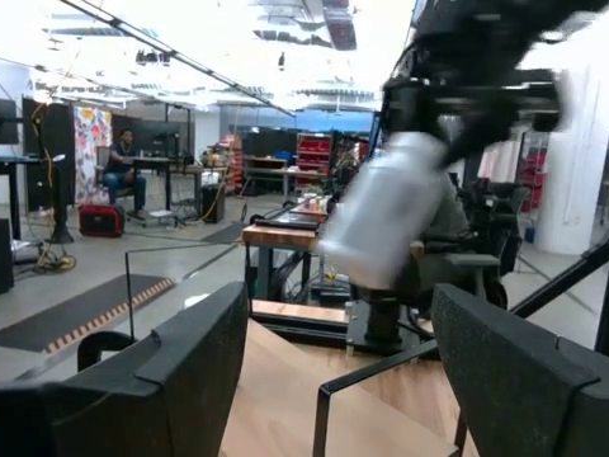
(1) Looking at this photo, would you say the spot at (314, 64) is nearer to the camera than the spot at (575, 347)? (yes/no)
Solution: No.
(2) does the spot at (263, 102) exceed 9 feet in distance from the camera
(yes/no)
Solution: Yes.
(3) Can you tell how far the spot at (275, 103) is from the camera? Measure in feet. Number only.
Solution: 18.1
